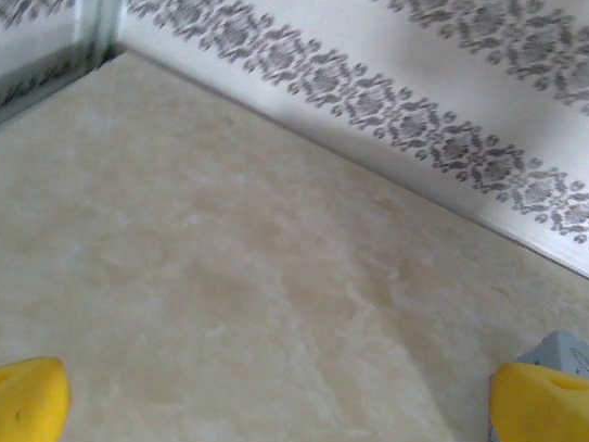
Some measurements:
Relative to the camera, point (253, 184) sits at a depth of 43.2 cm.
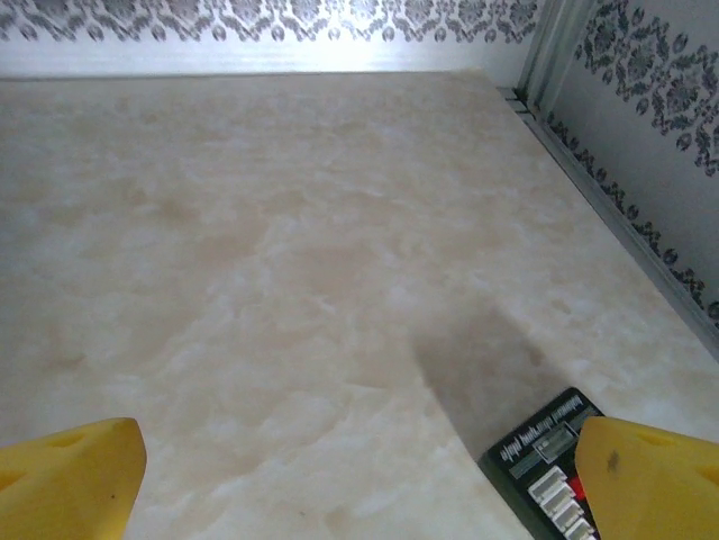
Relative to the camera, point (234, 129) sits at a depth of 41.0 cm.
